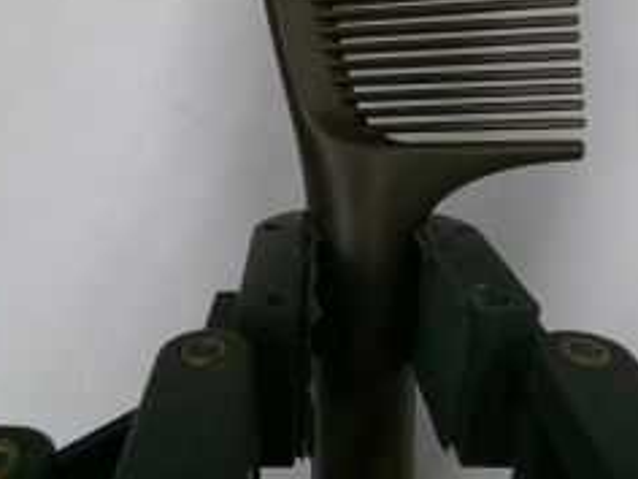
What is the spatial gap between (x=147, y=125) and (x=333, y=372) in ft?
0.31

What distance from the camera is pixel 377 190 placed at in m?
0.09

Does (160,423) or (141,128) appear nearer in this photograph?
(160,423)

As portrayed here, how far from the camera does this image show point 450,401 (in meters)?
0.08

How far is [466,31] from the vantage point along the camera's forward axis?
0.09m

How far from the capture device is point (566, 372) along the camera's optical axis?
67 mm

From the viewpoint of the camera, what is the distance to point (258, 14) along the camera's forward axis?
0.508 feet

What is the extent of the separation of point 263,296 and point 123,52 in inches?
4.33

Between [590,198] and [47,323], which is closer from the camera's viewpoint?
[590,198]

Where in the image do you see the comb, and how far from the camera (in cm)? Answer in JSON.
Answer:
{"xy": [425, 60], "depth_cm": 9.4}

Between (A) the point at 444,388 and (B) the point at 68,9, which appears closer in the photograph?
(A) the point at 444,388

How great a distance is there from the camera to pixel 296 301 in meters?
0.08

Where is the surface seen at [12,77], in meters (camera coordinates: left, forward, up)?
(0.086, 0.167, 0.046)

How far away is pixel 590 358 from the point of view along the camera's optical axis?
7.0cm

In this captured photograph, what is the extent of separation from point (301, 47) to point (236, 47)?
6.5cm

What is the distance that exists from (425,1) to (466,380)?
5.9 cm

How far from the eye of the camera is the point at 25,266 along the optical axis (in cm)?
15.8

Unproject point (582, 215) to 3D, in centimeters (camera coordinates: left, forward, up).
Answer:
(-6.0, 13.3, 0.5)
